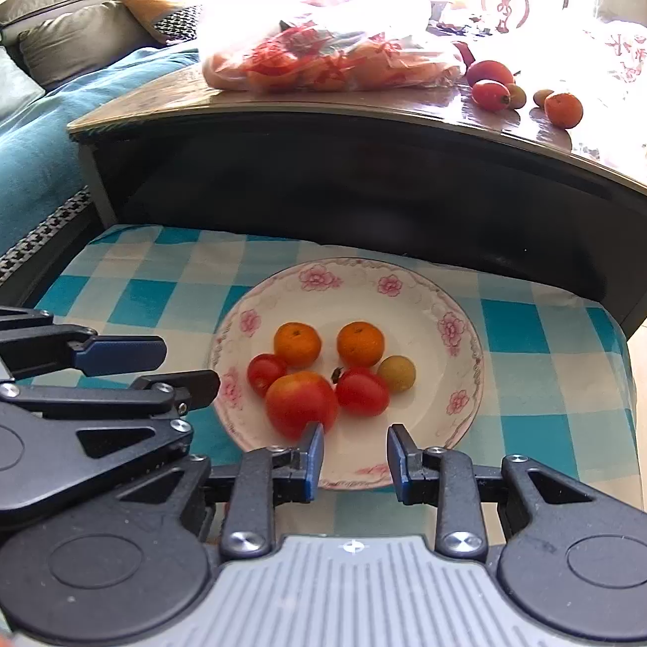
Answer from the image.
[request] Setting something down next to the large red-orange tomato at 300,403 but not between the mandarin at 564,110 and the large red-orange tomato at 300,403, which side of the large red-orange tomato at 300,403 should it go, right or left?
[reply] left
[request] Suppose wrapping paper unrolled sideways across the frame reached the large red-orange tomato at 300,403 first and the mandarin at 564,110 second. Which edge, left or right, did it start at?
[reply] left
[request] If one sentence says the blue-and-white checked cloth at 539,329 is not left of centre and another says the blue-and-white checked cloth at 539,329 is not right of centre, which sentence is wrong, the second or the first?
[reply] the second
